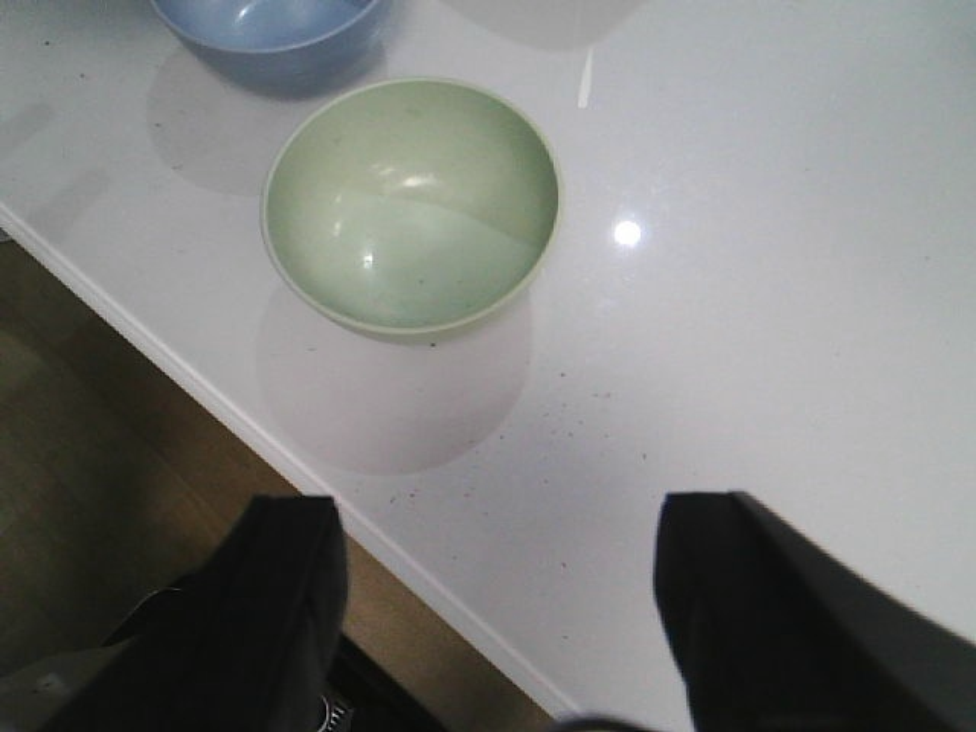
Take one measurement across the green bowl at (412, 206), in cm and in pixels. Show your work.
Real size ≈ 12.8 cm
Edge pixels: (263, 207), (557, 207)
Apparent size = 557 - 263 = 294 px
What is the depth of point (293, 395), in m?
0.362
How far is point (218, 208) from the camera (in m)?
0.405
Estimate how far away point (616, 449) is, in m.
0.349
